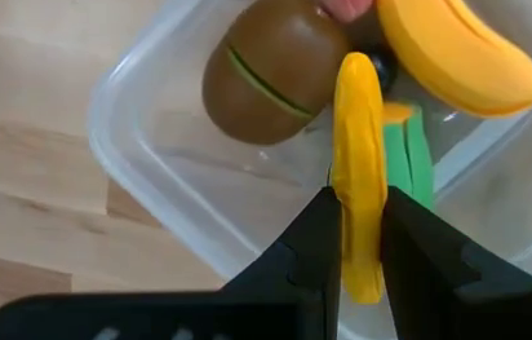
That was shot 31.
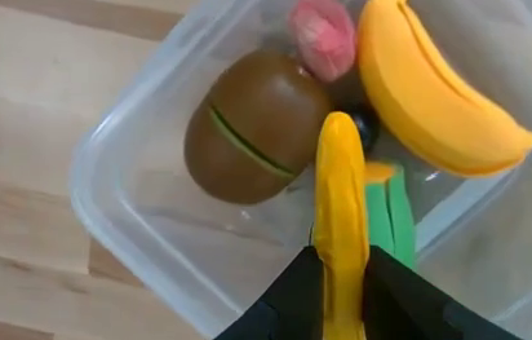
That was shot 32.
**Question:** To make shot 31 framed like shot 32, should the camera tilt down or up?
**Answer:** up

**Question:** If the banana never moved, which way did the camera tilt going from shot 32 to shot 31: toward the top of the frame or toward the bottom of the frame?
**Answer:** toward the bottom of the frame

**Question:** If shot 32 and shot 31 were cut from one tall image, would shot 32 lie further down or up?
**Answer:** up

